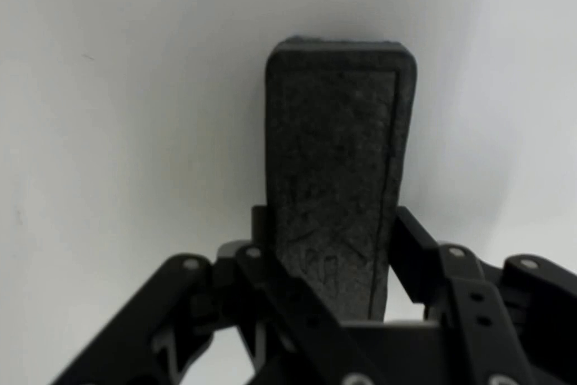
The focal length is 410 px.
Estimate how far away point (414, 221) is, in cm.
14.9
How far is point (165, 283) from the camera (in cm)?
10.8
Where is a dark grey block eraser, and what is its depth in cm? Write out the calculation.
Position in the image: (340, 83)
Endpoints: (266, 176), (400, 182)
Size in the image = √((400 − 266)² + (182 − 176)²) = 134 px
Real size ≈ 4.7 cm
Depth = focal length × real size / size in the image = 410 × 4.7 / 134 = 14.4 cm
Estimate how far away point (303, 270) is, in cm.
15.7
